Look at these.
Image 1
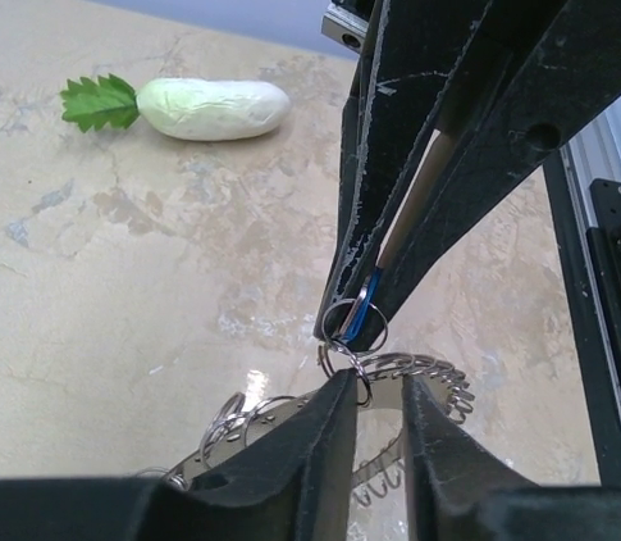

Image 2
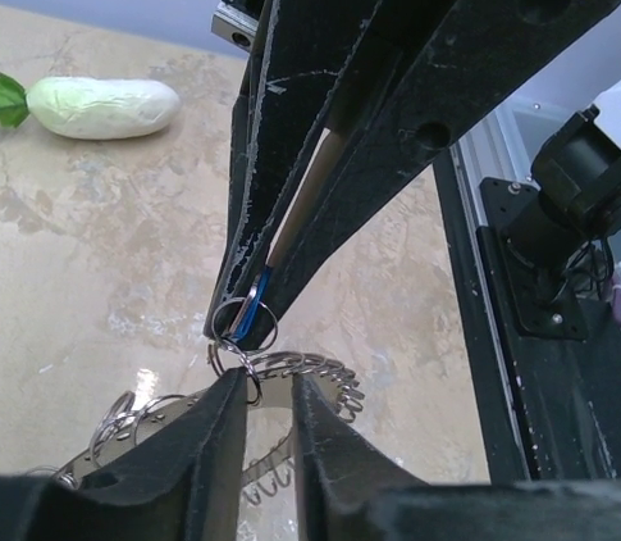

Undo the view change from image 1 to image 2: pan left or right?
Left
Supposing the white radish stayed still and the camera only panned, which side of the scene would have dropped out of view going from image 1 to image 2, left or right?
Left
